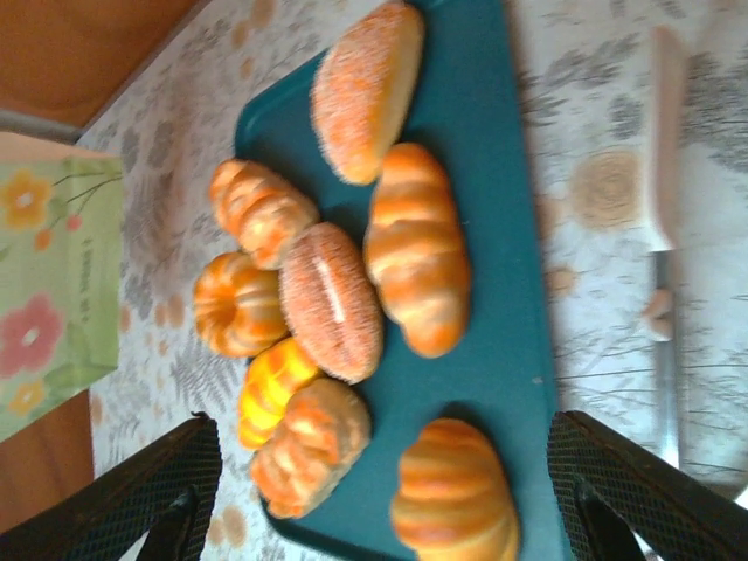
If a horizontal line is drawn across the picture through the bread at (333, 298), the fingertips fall below it.
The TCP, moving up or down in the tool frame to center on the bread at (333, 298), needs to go 6.5cm down.
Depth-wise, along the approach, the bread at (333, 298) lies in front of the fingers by 18.0cm.
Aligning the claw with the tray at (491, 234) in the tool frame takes 6.5cm to the right and 2.2cm down.
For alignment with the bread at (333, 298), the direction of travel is left.
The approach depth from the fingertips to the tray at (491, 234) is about 18.1cm.
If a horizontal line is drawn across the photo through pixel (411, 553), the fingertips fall above it.
